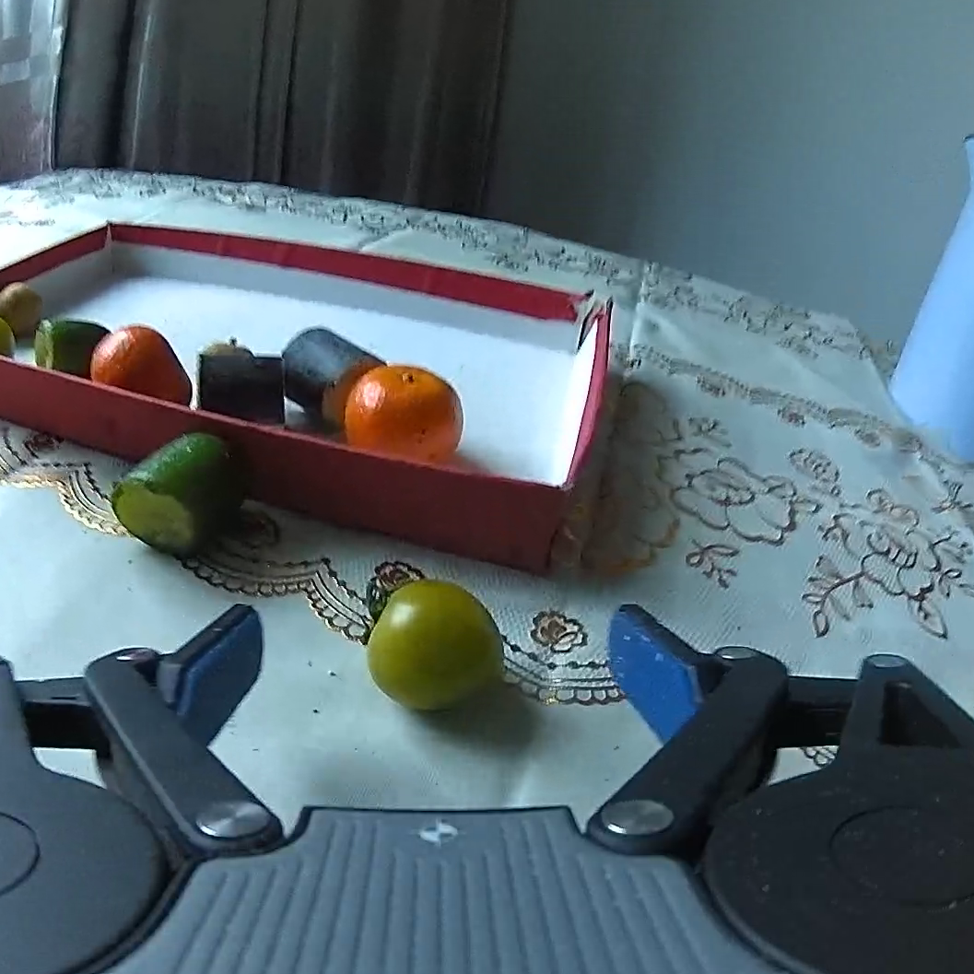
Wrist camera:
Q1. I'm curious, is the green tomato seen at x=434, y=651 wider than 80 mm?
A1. No

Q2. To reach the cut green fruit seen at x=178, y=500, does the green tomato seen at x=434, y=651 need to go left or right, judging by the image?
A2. Left

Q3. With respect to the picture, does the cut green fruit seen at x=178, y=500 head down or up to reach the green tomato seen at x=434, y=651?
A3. Down

